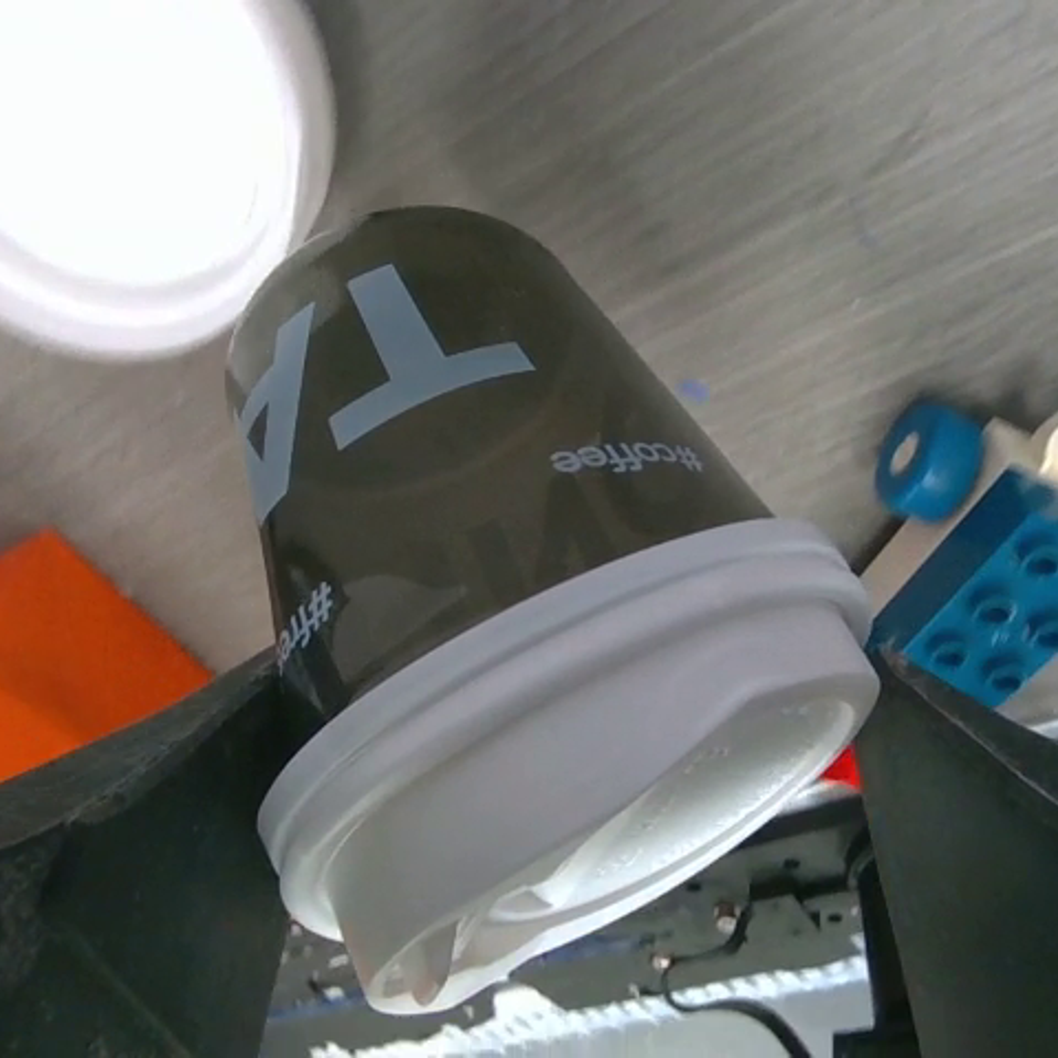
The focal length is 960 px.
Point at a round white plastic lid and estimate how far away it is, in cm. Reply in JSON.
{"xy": [578, 750], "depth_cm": 9.2}
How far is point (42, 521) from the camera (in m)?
0.289
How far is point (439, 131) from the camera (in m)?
0.206
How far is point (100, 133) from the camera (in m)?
0.185
